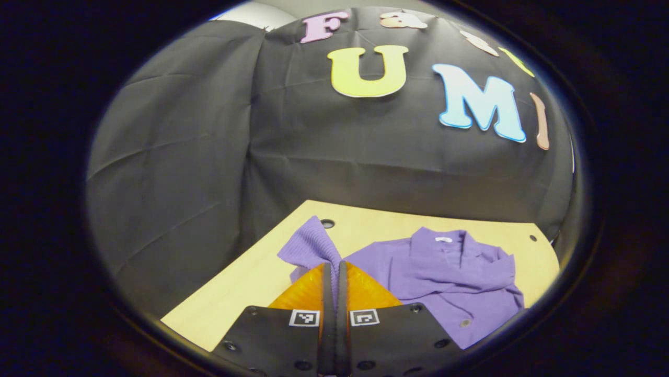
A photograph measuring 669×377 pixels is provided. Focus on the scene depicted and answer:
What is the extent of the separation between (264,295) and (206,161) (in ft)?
2.485

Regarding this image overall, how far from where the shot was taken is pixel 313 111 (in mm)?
664

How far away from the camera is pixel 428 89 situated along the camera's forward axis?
43.9 cm

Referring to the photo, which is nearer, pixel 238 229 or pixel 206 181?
pixel 206 181

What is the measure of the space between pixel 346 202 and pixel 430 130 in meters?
0.488

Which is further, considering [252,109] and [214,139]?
[252,109]

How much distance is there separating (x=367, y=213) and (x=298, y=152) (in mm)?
446

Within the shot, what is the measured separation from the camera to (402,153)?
1.866ft

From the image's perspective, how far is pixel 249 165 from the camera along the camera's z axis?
903mm

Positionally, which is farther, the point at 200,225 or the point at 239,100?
the point at 239,100

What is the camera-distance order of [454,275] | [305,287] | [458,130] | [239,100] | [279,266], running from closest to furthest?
1. [305,287]
2. [454,275]
3. [279,266]
4. [458,130]
5. [239,100]

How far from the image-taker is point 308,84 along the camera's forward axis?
62.8cm

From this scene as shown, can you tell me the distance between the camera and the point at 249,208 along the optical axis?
0.982 metres

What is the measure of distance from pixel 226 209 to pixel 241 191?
16.3cm

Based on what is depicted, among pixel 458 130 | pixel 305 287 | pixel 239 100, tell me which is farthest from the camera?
pixel 239 100

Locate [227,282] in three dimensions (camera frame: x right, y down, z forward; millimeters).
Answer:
(-254, 241, 280)

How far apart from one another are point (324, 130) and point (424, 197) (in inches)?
20.17

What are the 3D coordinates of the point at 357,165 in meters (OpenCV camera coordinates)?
(0.091, -0.123, 0.660)

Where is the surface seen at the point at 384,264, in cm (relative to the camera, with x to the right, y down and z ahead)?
(11.5, 18.8, 34.3)

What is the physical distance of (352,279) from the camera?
110 millimetres

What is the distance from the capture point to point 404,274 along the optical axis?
302 millimetres

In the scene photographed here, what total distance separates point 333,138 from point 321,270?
63.5 cm

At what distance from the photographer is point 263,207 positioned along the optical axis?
0.980 meters
